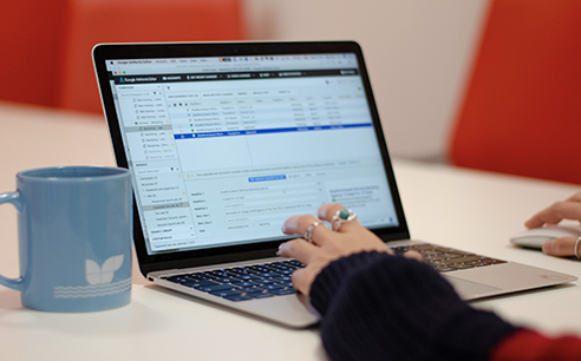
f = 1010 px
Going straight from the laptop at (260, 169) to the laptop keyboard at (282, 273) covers 108 mm.
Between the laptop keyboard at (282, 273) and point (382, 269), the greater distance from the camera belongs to the laptop keyboard at (282, 273).
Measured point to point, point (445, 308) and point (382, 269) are 49 mm apart.
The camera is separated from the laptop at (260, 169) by 827 mm.
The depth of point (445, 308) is 606 mm.
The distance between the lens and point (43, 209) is 659 mm.
